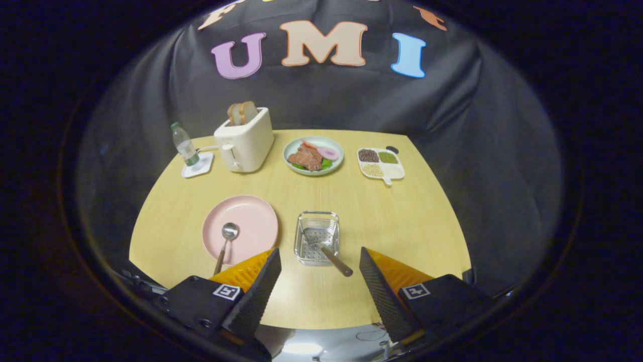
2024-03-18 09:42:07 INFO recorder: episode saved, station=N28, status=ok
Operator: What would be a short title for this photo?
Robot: Gripper Facing a Kitchen Tabletop Setup
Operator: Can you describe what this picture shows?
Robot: A fisheye view from above two black and orange gripper fingers shows a light wooden table set with a pink plate, a wire basket, a bowl of food, a small divided dish, a white toaster and a bottle, with a dark curtain behind it.
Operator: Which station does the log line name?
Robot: N28
Operator: Give the depth of the spot at x=214, y=137 relative to the camera. Measure in inches. Number only.
Robot: 14.8
Operator: Who's farther from the camera here, the light wooden tabletop at x=402, y=226 or the spot at x=358, y=169?
Robot: spot at x=358, y=169
Operator: quick q: the spot at x=415, y=157 farther from cam than the round pink plate at x=251, y=220? Return a boolean.
Robot: true
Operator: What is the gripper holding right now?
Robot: Nothing, it's empty.
Operator: Relative to the camera, is the spot at x=323, y=183 farther off than the point at x=228, y=235? Return a boolean.
Robot: true
